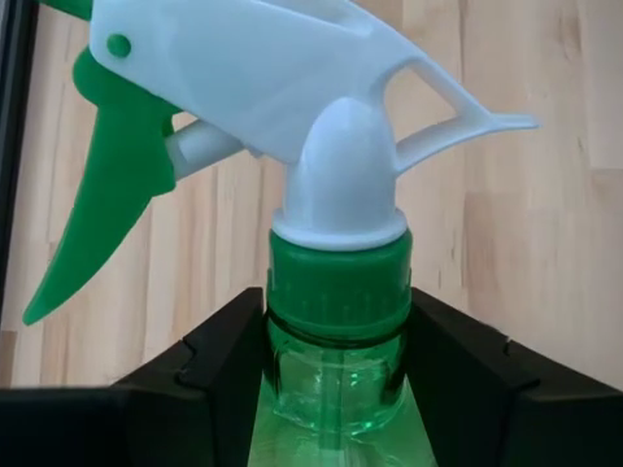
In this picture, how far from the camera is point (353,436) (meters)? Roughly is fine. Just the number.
0.08
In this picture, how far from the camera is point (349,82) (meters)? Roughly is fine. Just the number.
0.07
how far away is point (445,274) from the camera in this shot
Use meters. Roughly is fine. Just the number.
0.32
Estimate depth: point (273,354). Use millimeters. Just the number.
86
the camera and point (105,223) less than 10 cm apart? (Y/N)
Y
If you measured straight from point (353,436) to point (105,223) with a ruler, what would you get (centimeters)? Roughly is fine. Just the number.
6
